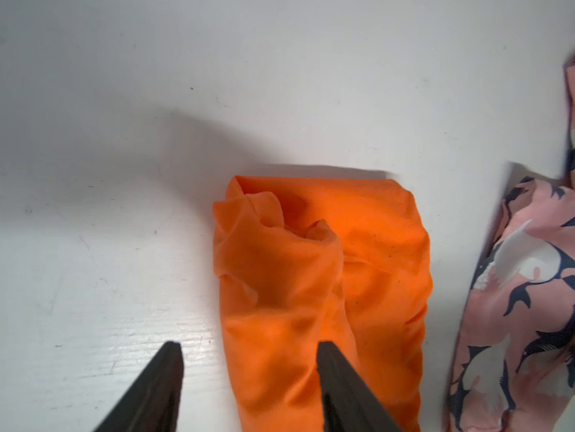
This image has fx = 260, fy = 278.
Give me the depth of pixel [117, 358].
~0.148 m.
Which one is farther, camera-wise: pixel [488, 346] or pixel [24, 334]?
Pixel [488, 346].
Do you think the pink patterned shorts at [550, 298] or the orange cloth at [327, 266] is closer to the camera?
The orange cloth.
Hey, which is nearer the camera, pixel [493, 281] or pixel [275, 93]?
Pixel [275, 93].
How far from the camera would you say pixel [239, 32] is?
~0.162 m.
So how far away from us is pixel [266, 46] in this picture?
~0.171 m.
